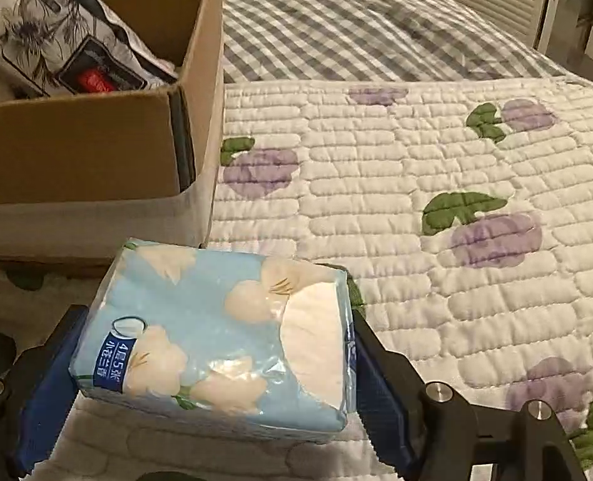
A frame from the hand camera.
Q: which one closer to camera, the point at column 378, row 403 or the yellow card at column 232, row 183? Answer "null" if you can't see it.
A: null
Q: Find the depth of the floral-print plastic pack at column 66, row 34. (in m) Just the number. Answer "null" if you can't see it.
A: 0.119
